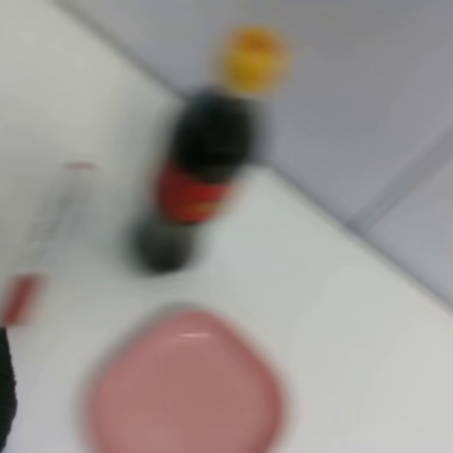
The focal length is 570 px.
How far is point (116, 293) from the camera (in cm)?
44.9
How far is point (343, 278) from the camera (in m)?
0.514
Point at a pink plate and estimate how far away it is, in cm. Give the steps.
Location: (182, 392)
Edge pixels: (95, 381), (276, 381)
Apparent size = 276 − 95 = 181 px
Actual size ≈ 13.9 cm
Distance = focal length × actual size / apparent size = 570 × 13.9 / 181 = 43.8 cm
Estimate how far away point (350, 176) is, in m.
0.498
